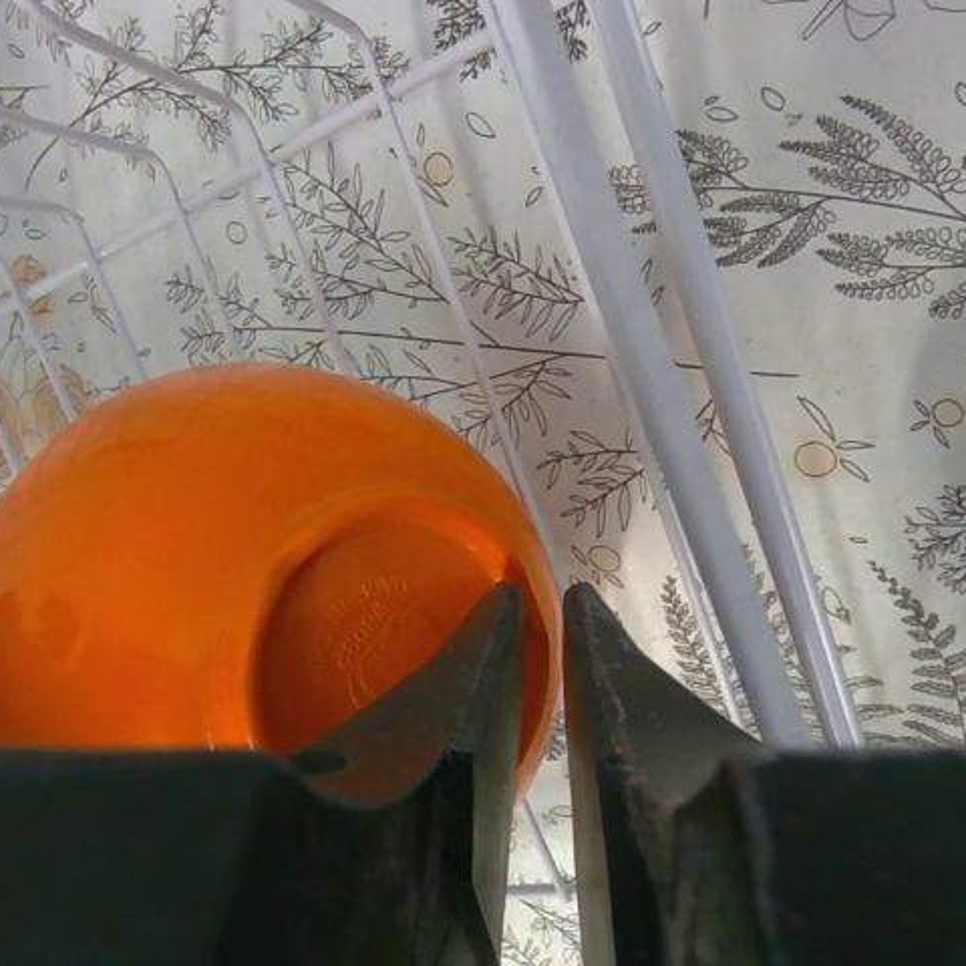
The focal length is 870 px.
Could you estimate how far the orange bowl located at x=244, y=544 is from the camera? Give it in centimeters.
13.4cm

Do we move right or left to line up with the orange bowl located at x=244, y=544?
Left

